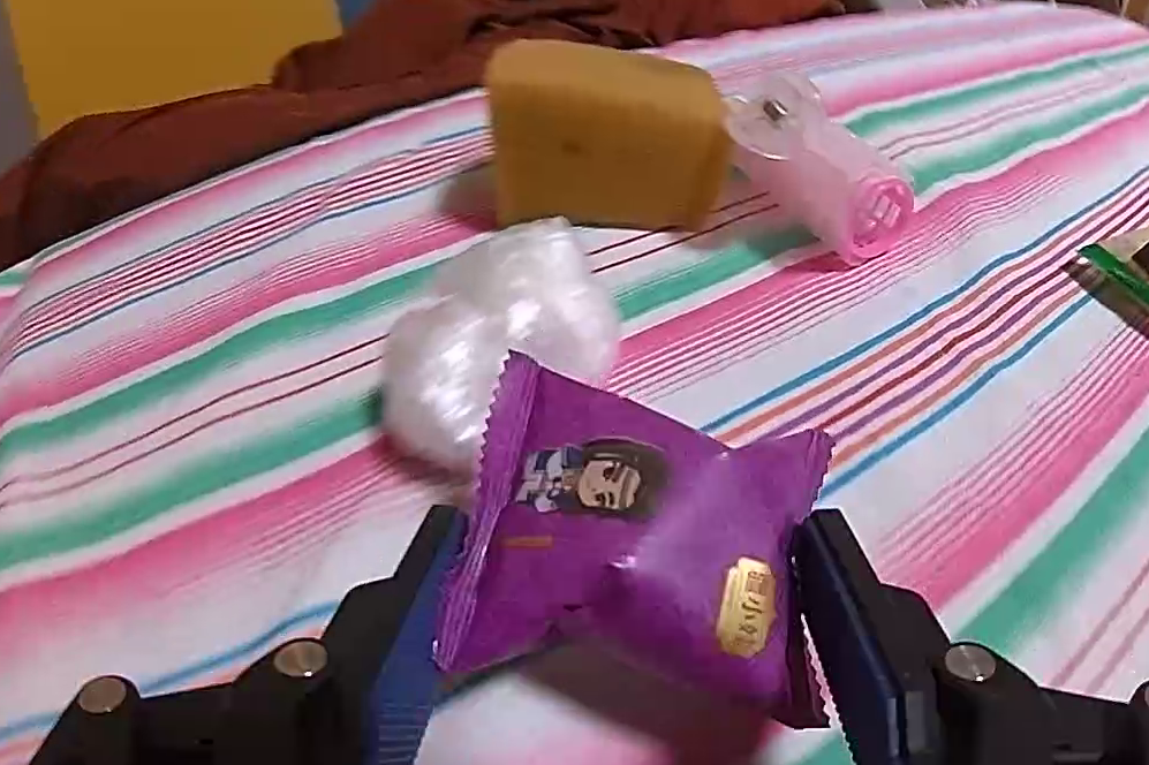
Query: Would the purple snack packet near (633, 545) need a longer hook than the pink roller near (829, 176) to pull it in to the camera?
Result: no
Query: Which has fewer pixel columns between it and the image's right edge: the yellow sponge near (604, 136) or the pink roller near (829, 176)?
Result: the pink roller
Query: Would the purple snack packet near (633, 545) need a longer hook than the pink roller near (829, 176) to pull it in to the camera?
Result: no
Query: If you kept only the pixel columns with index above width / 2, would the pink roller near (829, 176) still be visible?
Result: yes
